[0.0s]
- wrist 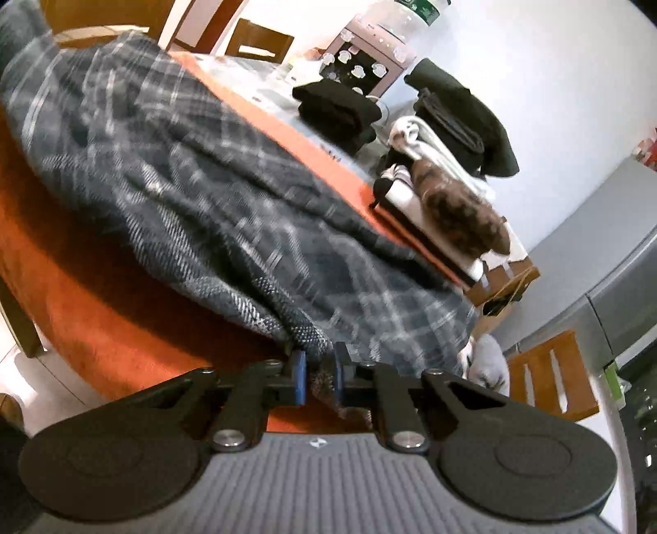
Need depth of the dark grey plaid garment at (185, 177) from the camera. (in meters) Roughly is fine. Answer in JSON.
{"result_m": 0.24}
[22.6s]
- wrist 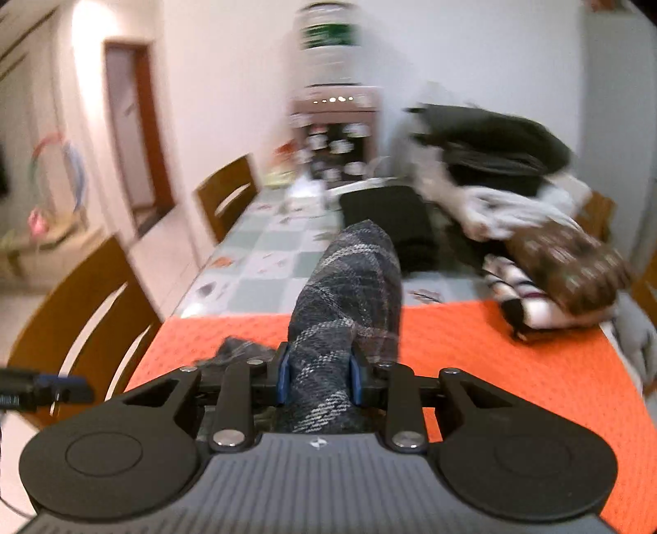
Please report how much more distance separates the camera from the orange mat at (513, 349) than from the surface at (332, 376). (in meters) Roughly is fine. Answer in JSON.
{"result_m": 0.27}
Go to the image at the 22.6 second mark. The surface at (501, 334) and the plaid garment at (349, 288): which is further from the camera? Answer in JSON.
{"result": "surface at (501, 334)"}
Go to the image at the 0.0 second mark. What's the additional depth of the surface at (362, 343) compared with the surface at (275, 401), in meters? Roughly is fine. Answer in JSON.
{"result_m": 0.18}
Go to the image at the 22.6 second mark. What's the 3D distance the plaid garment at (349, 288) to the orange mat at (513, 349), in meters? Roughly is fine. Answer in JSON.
{"result_m": 0.38}
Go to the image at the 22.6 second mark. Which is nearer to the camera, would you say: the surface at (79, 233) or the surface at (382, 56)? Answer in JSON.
{"result": "surface at (382, 56)"}
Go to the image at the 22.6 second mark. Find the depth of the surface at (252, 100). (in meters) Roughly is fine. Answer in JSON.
{"result_m": 1.00}
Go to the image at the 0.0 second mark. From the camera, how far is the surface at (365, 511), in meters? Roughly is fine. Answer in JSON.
{"result_m": 0.04}
